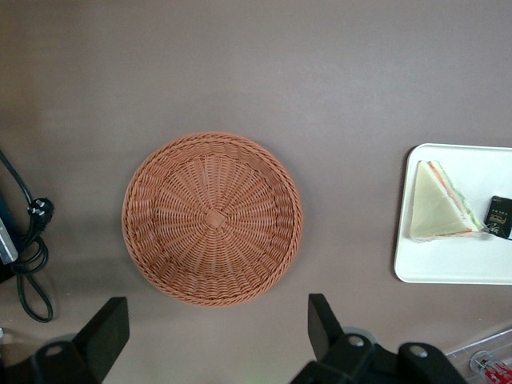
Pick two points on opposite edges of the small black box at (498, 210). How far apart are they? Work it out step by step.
Real size ≈ 7.3 cm
Opposite edges: (498, 196), (498, 235)
Size in pixels = 235 − 196 = 39 px
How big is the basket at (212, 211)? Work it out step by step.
Real size ≈ 29.0 cm
Opposite edges: (122, 219), (302, 219)
Size in pixels = 302 − 122 = 180 px
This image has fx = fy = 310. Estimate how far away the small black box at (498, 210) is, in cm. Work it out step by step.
Distance from the camera = focal length × real size ÷ size in pixels = 310 × 7.3 ÷ 39 = 58.0 cm
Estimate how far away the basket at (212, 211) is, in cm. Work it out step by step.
Distance from the camera = focal length × real size ÷ size in pixels = 310 × 29.0 ÷ 180 = 49.9 cm
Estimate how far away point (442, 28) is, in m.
0.530
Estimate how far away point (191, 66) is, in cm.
51.7
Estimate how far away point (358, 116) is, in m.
0.547
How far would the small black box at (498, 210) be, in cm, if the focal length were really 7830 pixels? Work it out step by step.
Distance from the camera = focal length × real size ÷ size in pixels = 7830 × 7.3 ÷ 39 = 1465.6 cm
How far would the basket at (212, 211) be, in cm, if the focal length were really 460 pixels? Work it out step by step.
Distance from the camera = focal length × real size ÷ size in pixels = 460 × 29.0 ÷ 180 = 74.1 cm
